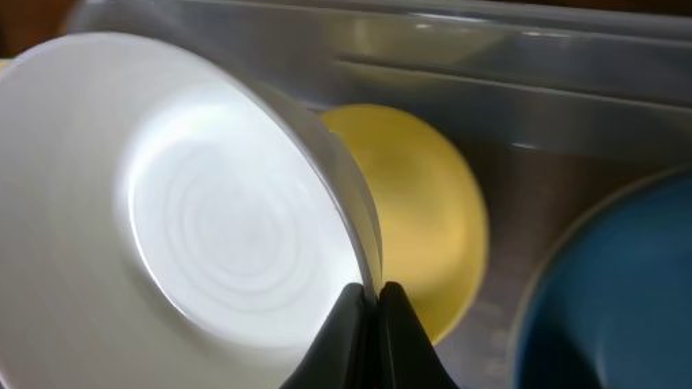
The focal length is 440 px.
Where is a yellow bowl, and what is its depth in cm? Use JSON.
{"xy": [419, 178], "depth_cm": 19.5}
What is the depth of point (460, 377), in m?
0.234
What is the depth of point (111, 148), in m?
0.139
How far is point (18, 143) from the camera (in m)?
0.130
